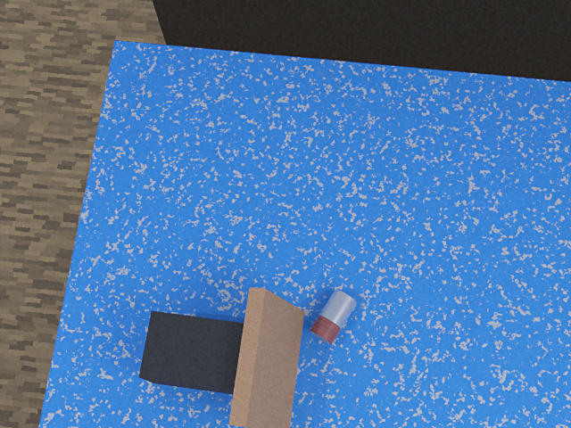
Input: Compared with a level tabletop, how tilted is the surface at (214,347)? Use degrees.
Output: Roughly 0 degrees.
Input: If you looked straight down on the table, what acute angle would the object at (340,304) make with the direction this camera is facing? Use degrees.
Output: Roughly 34 degrees.
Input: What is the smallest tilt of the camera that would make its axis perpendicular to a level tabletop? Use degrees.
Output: Roughly 17 degrees.
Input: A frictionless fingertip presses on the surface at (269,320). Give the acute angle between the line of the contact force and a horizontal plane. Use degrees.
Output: Roughly 21 degrees.
